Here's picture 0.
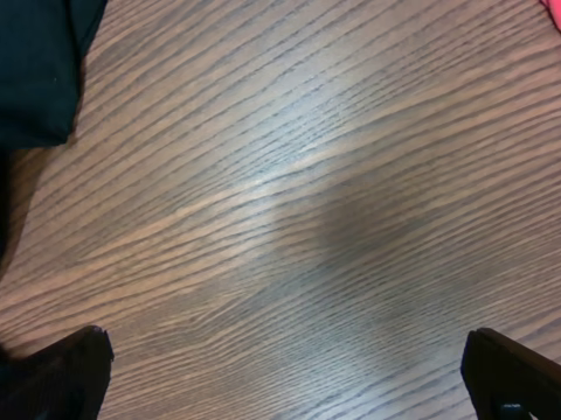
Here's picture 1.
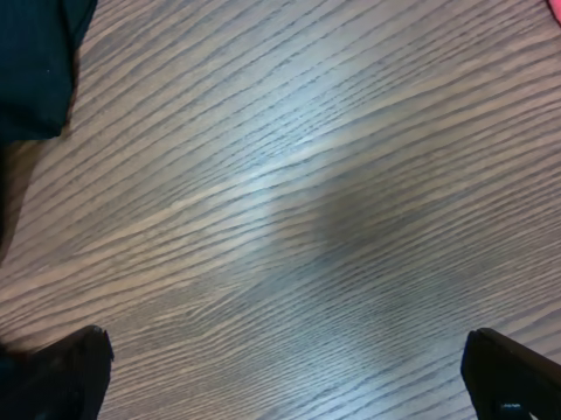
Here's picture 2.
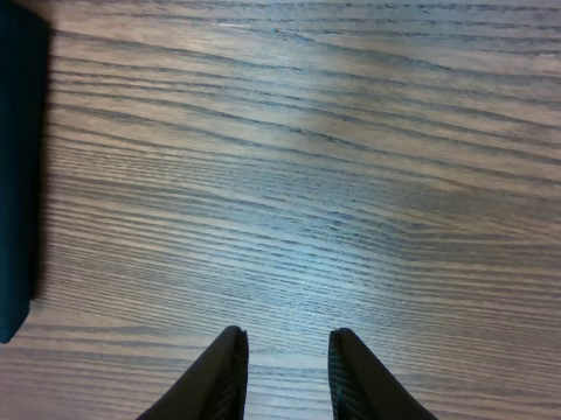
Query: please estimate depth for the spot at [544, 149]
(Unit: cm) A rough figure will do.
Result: 15 cm
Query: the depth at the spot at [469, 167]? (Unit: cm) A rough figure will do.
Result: 15 cm
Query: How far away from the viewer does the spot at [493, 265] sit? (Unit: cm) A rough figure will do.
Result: 17 cm
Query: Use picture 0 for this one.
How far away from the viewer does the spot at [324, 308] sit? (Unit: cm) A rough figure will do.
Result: 26 cm
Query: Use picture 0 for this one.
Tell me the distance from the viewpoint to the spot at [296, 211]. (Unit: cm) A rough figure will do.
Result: 25 cm
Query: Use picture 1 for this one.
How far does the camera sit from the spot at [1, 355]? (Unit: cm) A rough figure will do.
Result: 29 cm
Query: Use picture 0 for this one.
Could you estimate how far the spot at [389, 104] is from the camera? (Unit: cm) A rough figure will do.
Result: 24 cm
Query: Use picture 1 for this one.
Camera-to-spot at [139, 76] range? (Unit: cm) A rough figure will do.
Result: 25 cm
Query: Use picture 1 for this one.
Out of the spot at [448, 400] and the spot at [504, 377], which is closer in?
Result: The spot at [504, 377]
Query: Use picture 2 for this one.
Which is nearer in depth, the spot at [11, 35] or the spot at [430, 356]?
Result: The spot at [11, 35]
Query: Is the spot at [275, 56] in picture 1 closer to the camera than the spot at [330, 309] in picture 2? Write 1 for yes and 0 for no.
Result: 0
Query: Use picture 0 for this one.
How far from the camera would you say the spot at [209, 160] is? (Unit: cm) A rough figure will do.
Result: 26 cm
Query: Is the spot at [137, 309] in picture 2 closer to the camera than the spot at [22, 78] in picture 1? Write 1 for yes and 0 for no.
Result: 1
